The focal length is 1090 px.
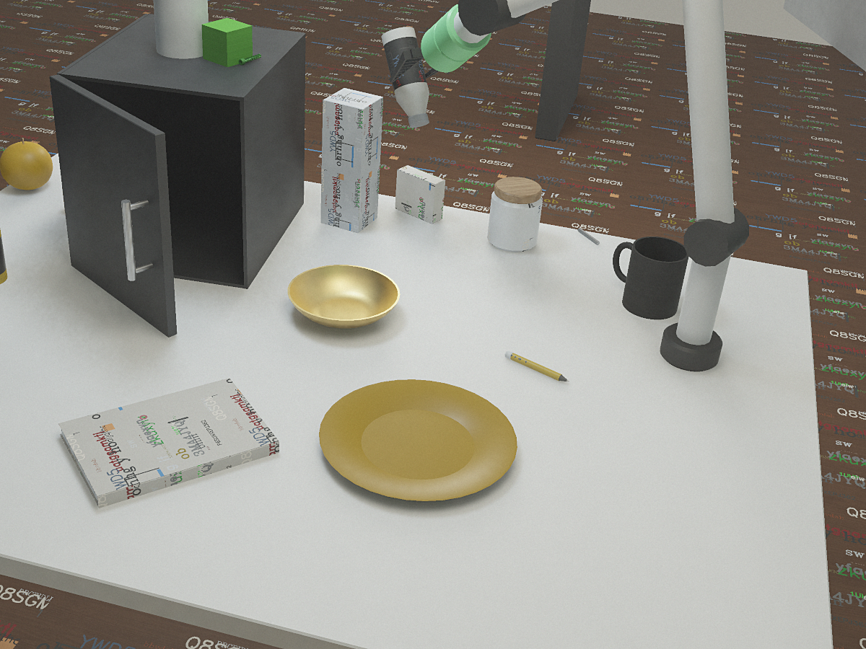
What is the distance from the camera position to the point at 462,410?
53.61 inches

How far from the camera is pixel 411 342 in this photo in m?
1.51

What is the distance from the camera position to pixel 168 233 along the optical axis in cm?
139.5

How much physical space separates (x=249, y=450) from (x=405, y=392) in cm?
22.6

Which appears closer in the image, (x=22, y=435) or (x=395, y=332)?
(x=22, y=435)

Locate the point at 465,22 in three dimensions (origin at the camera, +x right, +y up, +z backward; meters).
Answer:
(0.040, 0.380, -1.371)

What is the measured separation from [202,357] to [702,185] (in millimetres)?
686

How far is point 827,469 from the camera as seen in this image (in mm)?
2531

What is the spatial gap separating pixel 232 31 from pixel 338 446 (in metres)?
0.63

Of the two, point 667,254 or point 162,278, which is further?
point 667,254

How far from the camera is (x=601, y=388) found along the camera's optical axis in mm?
1443

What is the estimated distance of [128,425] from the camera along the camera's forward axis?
1278 mm

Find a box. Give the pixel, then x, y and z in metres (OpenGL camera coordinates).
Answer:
[420,194], at (-0.021, 0.217, -1.817)

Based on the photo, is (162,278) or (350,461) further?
(162,278)

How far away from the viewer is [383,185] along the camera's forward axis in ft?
12.18

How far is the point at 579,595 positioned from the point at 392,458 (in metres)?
0.28

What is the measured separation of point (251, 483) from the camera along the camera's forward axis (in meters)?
1.23

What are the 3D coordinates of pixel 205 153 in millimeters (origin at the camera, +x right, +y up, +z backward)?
(-385, 289, -1844)
